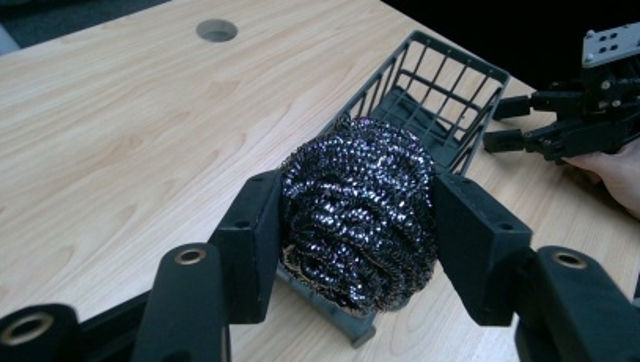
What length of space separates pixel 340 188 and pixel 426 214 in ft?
0.082

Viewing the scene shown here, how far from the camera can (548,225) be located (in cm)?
32.6

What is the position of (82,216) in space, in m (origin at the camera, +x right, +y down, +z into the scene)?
(-0.185, 0.028, 0.264)

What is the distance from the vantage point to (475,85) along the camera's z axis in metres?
0.437

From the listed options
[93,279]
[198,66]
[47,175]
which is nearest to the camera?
[93,279]

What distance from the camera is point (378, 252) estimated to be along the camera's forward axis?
8.5 centimetres

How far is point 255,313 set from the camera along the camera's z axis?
78 mm

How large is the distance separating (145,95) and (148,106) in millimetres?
16

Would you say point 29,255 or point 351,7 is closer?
point 29,255

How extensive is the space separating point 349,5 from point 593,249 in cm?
42.9

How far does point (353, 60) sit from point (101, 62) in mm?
283

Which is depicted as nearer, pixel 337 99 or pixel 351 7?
pixel 337 99

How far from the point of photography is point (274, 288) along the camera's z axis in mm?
256

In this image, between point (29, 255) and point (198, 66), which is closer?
point (29, 255)

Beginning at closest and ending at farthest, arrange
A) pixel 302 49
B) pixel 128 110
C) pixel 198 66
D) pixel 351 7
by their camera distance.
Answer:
pixel 128 110 → pixel 198 66 → pixel 302 49 → pixel 351 7

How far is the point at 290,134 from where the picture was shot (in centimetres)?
34.2

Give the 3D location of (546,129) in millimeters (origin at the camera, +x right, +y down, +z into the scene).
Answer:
(215, -49, 319)

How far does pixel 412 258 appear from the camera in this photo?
3.55 inches

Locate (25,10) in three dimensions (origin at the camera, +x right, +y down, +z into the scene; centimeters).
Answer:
(-116.9, -67.9, 134.8)

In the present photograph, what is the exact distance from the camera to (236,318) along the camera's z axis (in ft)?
0.258

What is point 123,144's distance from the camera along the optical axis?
0.306m

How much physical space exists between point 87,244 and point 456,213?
0.270m

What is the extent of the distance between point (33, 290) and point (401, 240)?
265 millimetres
